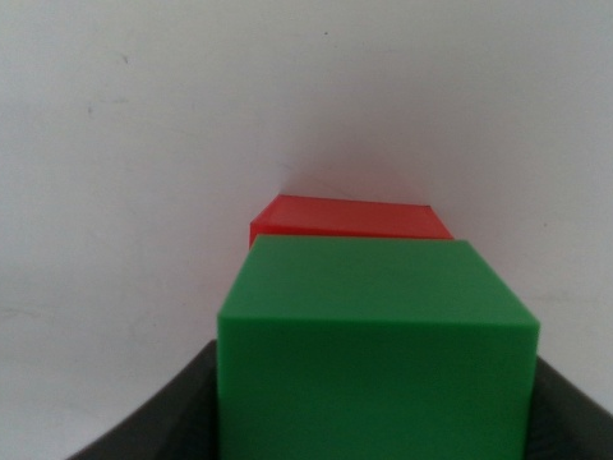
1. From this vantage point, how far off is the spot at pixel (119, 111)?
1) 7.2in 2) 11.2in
1)
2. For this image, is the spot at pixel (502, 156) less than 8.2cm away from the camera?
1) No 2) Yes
1)
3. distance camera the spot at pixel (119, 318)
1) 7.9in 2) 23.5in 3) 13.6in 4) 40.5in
1)
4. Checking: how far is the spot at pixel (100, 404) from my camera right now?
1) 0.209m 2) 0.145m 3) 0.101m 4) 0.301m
1)
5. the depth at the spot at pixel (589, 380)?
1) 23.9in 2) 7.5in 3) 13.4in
2)
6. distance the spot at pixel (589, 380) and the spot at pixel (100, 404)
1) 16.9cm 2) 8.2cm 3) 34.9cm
1)
